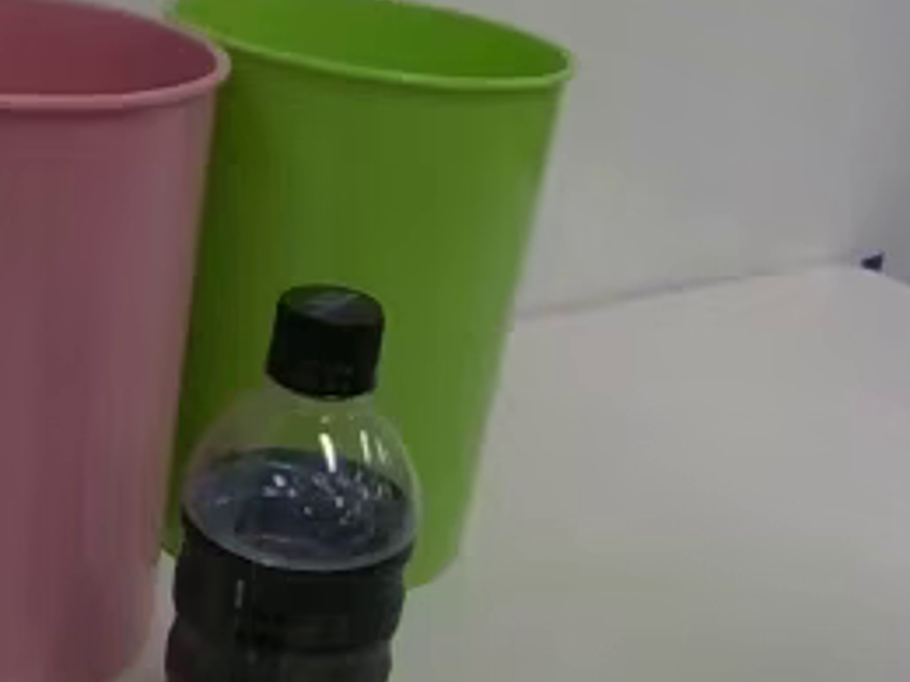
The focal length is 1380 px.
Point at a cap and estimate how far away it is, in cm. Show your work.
Location: (309, 337)
Opposite edges: (316, 398), (334, 287)
Size in pixels = sqrt((334 - 316)**2 + (398 - 287)**2) = 112 px
Real size ~ 3.2 cm
Distance from the camera = focal length * real size / size in pixels = 1380 * 3.2 / 112 = 39.4 cm
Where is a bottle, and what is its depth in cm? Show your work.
Location: (302, 522)
Opposite edges: (177, 573), (400, 597)
Size in pixels = sqrt((400 - 177)**2 + (597 - 573)**2) = 224 px
Real size ~ 6.4 cm
Distance from the camera = focal length * real size / size in pixels = 1380 * 6.4 / 224 = 39.4 cm
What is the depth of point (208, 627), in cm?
38.9
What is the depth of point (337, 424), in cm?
38.3
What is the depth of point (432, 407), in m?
0.549
